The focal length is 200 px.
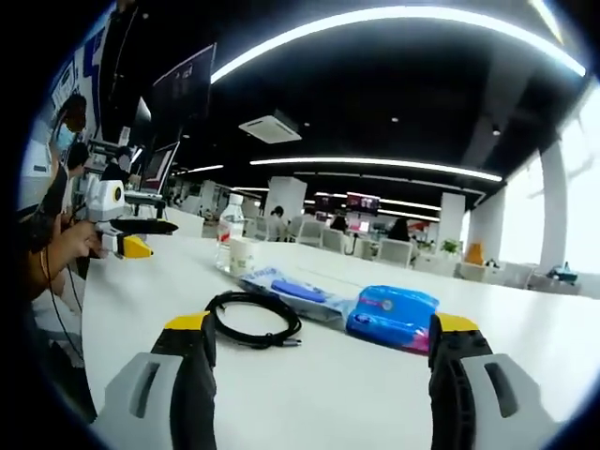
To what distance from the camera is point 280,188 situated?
164.84 inches

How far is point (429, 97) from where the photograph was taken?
1833 mm

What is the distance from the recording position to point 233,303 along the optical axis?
275 millimetres

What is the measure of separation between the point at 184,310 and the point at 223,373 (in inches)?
4.88

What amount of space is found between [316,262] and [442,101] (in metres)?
2.599

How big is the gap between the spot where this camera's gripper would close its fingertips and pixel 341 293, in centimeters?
33.6

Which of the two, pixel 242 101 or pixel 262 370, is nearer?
pixel 262 370

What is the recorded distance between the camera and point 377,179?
420.9 centimetres

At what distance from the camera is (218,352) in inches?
6.10

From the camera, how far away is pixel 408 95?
1.929 meters

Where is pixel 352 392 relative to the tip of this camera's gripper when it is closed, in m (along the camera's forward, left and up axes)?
(0.006, -0.022, -0.095)

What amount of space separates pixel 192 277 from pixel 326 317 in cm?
26.1

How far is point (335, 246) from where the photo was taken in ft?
8.580

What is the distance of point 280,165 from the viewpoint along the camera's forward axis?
4.329 meters

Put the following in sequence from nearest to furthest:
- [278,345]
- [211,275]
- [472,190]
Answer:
[278,345] < [211,275] < [472,190]

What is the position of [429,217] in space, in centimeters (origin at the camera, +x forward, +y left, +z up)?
(405.9, -262.0, 23.5)

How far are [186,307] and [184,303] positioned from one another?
13 millimetres

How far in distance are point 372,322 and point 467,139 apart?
344.8 centimetres

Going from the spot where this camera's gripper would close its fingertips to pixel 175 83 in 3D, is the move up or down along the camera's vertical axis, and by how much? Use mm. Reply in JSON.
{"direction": "up", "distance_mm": 724}

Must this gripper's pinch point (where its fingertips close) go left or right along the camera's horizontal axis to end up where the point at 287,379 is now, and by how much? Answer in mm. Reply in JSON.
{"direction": "left", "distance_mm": 37}

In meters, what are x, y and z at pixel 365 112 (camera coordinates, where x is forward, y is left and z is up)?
(2.540, -0.729, 1.686)

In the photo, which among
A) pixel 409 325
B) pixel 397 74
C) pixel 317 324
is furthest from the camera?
pixel 397 74

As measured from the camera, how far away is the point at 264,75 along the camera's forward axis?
6.583ft

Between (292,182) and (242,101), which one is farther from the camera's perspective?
(292,182)

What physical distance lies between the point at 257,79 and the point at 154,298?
2.885 metres

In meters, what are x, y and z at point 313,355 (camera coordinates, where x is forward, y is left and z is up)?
(0.190, 0.002, -0.144)
